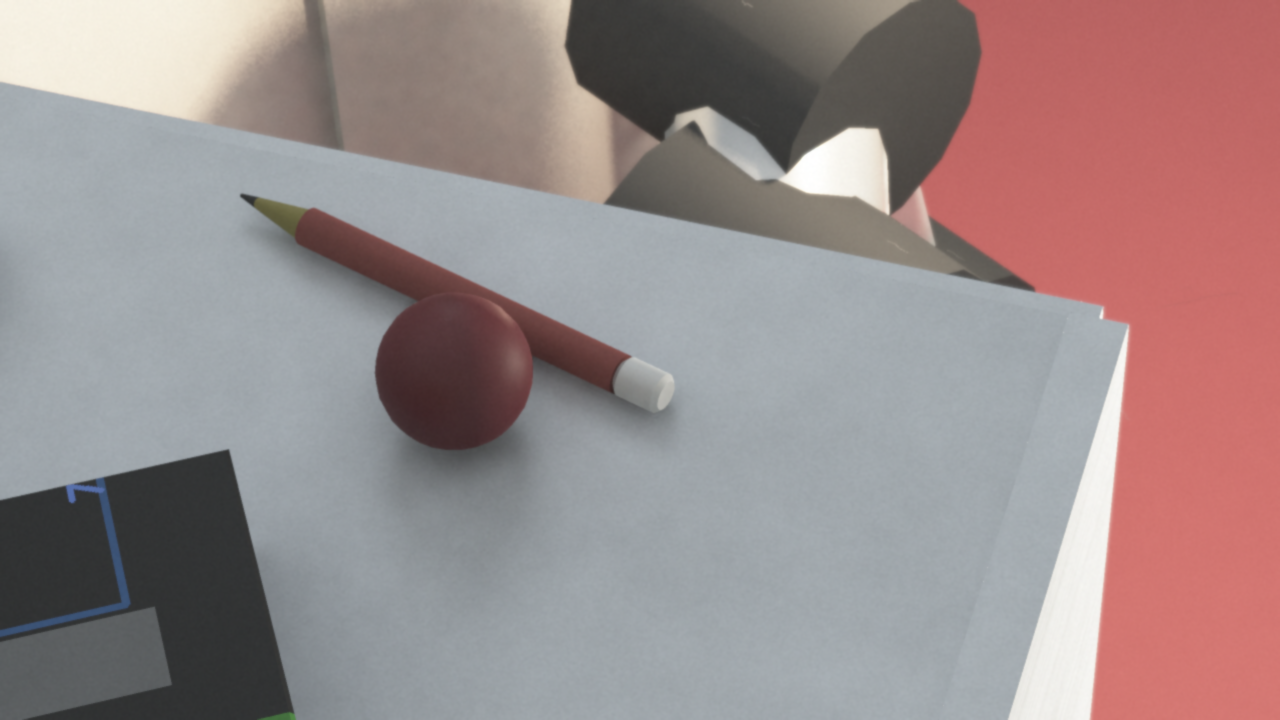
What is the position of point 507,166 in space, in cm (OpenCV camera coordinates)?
(-5.0, -7.2, 130.9)

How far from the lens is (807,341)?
63.2cm

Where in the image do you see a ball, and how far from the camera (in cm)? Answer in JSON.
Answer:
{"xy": [454, 371], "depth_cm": 59.8}

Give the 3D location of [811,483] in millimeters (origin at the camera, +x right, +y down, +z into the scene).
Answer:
(30, 22, 610)

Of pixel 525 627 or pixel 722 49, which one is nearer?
pixel 525 627

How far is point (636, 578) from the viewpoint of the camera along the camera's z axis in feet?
1.959

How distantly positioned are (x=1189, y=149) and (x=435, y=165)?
1.210ft

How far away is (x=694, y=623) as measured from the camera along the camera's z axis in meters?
0.590

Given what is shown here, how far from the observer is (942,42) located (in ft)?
3.530

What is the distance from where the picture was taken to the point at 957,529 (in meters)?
0.602

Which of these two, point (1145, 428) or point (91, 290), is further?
point (1145, 428)

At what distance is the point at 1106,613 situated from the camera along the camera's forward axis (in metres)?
1.330

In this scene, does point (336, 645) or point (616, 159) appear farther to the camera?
point (616, 159)

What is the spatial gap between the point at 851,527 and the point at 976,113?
927mm

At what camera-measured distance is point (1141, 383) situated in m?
1.407

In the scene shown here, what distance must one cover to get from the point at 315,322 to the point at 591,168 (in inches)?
27.19

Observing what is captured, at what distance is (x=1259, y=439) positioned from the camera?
138.5 cm

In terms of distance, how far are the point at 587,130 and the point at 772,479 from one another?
709 millimetres
